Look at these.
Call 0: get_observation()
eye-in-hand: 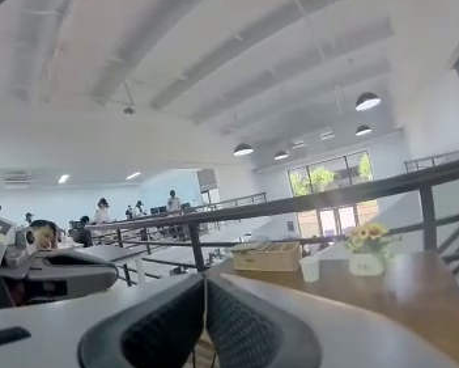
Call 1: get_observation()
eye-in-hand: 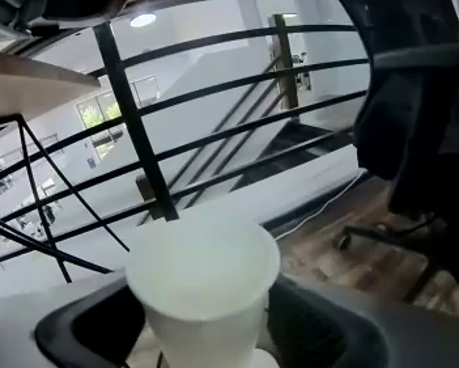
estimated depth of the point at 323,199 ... 0.95 m.
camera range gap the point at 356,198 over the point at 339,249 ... 0.23 m.
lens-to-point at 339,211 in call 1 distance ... 0.91 m.
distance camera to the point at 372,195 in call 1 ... 0.94 m.
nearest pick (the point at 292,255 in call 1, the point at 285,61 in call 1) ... The point at 292,255 in call 1.
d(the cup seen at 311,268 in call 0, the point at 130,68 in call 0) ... 3.77 m.
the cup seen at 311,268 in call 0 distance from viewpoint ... 0.68 m.
